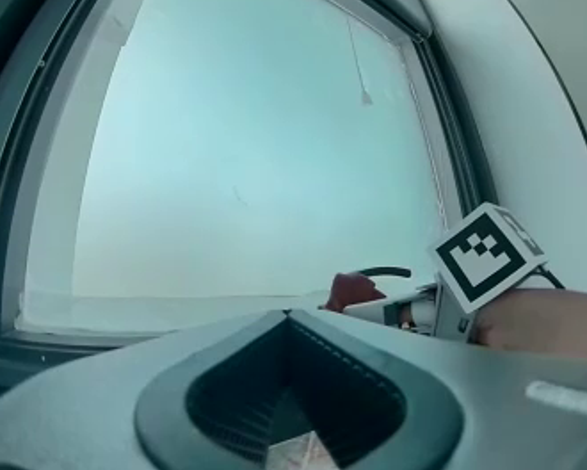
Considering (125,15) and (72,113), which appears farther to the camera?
(125,15)

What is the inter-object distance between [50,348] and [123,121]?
0.792 feet

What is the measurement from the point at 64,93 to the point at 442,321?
1.414 feet

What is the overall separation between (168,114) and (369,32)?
25.92 inches

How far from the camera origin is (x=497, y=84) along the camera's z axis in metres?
0.561

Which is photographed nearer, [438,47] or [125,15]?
[125,15]

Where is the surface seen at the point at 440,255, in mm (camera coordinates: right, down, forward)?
(119, 20, 208)

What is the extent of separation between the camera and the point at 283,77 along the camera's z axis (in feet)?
1.330

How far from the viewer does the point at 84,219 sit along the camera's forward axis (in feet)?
0.754

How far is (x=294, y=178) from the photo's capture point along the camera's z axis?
38.5 cm

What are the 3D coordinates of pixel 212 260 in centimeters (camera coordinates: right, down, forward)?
(-9.2, 3.1, 30.2)

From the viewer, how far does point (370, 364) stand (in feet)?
0.250

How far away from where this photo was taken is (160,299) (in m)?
0.265

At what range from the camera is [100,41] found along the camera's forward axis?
0.240 m

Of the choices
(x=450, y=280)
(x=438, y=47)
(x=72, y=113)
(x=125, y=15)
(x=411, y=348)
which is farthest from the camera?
(x=438, y=47)

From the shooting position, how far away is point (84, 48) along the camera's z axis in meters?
0.223

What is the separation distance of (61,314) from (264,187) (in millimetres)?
273

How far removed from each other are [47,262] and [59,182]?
0.081 meters

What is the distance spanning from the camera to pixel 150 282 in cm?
26.1

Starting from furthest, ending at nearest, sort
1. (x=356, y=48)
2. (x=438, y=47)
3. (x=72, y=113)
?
(x=438, y=47) → (x=356, y=48) → (x=72, y=113)

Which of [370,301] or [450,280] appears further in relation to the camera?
[370,301]

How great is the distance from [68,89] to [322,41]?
497 mm

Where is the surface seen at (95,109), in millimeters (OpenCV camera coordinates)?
(-228, -135, 239)
